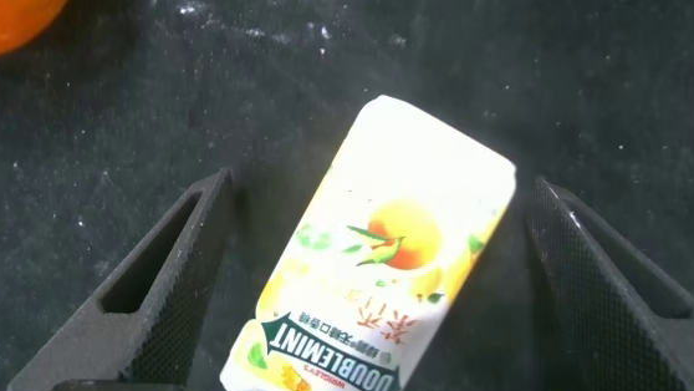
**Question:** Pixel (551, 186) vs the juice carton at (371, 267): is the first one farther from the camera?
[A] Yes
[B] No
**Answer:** A

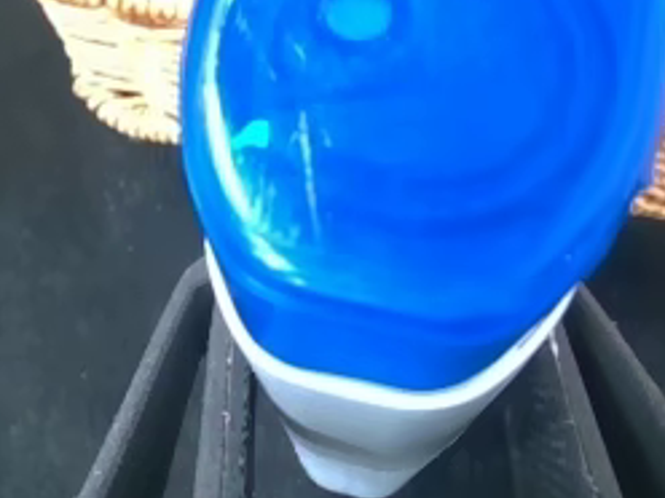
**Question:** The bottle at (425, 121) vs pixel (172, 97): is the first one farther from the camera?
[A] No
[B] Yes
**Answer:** A

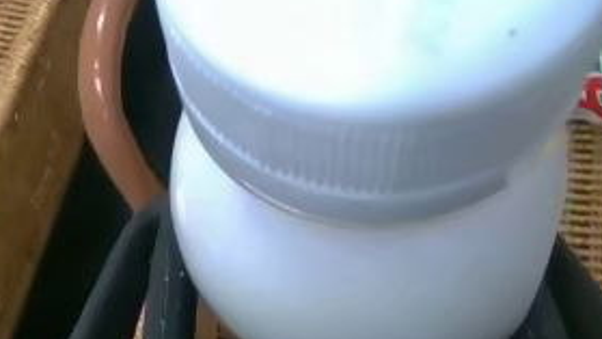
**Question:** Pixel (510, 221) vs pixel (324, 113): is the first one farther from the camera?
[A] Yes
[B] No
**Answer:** A

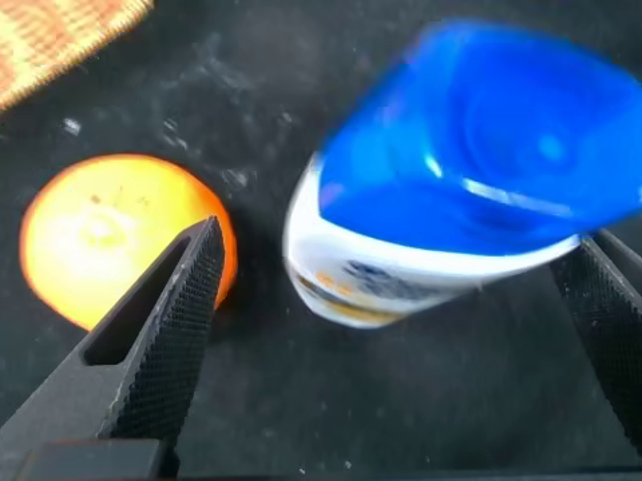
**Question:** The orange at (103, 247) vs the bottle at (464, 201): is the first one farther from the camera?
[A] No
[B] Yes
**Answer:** B

